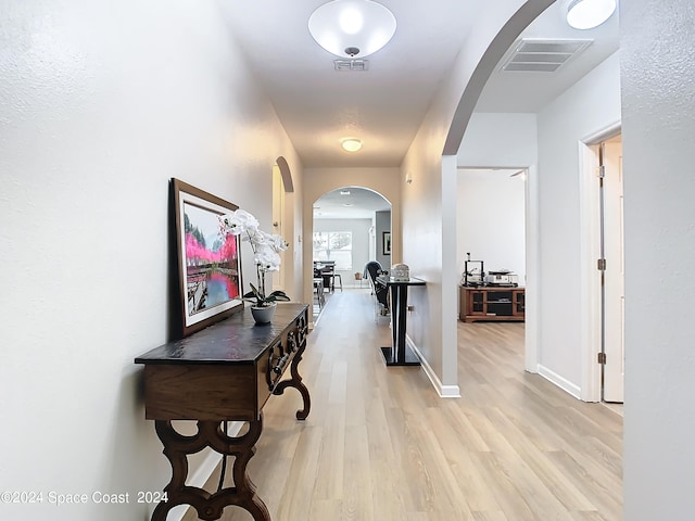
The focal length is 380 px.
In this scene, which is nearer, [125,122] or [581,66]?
[125,122]

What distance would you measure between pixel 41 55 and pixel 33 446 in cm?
91

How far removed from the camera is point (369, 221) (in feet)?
45.6

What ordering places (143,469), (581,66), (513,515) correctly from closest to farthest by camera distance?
1. (143,469)
2. (513,515)
3. (581,66)

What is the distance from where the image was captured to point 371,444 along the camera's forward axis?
2246 millimetres

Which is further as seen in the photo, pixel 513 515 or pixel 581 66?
pixel 581 66

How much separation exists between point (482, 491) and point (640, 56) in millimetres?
1816

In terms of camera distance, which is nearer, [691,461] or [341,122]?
[691,461]

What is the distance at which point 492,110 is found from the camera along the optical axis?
3.64m

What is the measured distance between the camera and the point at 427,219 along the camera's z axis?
377 centimetres

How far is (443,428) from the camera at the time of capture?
8.13ft

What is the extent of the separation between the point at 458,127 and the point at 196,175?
1.93m

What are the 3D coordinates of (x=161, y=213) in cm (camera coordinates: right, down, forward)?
(-72, -18, 146)

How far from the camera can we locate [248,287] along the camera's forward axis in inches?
107

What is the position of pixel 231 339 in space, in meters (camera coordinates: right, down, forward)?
(-0.46, 0.31, 1.51)

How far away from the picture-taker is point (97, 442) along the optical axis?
1106 millimetres

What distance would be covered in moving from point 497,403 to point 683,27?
106 inches

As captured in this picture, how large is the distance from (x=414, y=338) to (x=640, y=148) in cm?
386

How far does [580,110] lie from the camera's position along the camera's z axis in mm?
3047

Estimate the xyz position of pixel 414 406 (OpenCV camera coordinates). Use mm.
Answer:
(500, 1094, 2846)

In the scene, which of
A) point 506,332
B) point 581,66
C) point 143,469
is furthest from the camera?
point 506,332

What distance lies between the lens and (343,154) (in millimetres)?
5203

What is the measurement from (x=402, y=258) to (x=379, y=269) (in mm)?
2658
